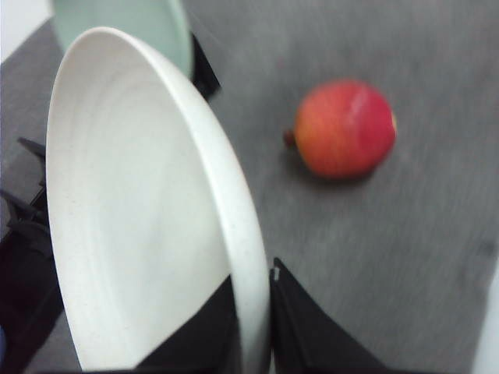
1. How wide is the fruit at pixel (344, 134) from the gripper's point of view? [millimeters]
78 millimeters
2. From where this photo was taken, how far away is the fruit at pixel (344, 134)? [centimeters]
26 centimeters
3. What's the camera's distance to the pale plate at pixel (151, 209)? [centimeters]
18 centimeters
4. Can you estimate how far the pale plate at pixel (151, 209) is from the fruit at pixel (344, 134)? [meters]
0.15 meters
